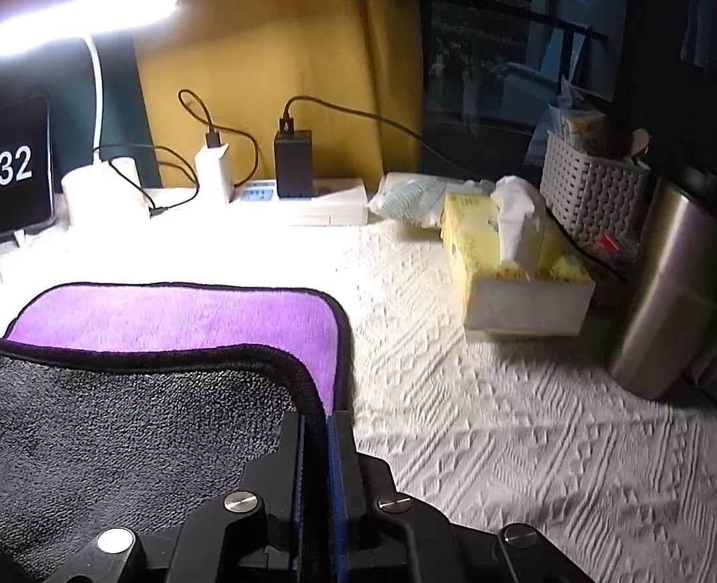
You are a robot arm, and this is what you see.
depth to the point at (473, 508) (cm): 19.1
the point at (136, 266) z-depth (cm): 35.2
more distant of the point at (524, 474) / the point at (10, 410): point at (524, 474)
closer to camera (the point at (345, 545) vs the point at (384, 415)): point at (345, 545)
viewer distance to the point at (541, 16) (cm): 161.6
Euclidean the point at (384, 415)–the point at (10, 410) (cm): 20.7
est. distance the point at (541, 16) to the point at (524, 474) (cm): 226.1
